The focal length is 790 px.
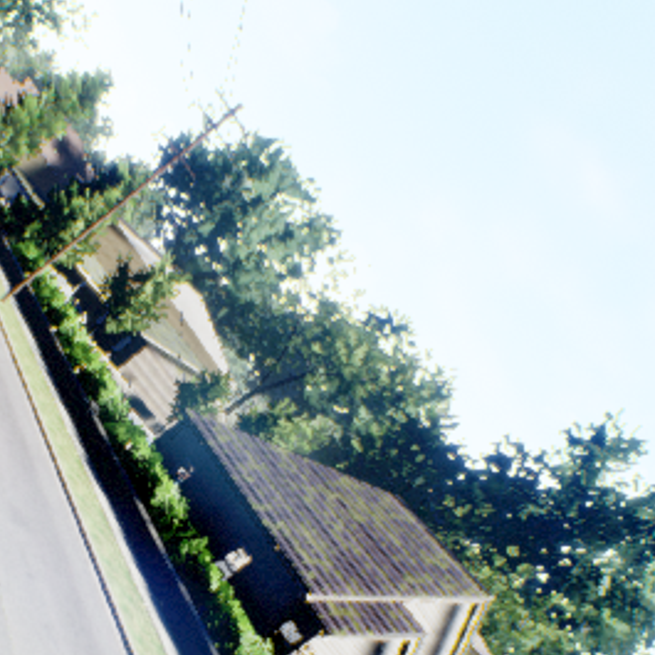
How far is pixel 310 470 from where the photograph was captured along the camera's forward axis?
29.2 meters

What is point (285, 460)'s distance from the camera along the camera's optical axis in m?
29.2

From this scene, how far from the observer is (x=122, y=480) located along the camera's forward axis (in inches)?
948

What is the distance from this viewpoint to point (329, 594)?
72.2 feet

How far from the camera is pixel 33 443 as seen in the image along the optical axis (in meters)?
19.8

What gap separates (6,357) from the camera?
2458 cm

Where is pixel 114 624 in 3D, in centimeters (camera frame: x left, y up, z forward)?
(436, -615, 1523)

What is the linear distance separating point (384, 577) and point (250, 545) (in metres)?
4.18

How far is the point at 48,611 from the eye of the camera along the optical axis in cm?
1221

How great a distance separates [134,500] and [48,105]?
181 feet

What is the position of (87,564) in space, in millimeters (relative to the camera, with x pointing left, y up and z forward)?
(5309, -5260, 16471)

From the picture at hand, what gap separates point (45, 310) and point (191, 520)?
54.5 feet

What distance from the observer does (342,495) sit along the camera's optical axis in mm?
28301

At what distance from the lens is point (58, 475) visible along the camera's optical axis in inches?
779

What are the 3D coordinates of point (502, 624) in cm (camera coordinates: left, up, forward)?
(-1506, -2602, 6959)
